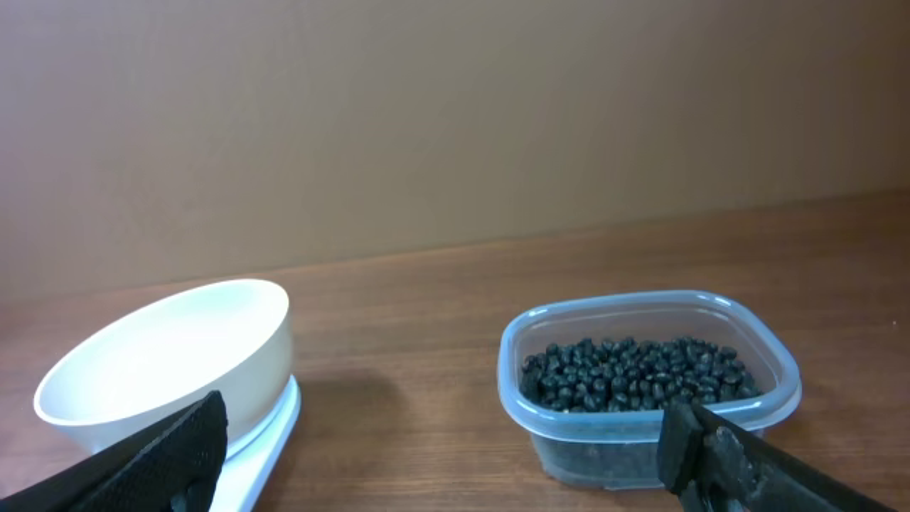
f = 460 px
Is the left half of the image free of the scale at (250, 460)?
Options: no | yes
no
Was the camera aimed too far right to have the bowl at (204, 342) centred?
Options: yes | no
yes
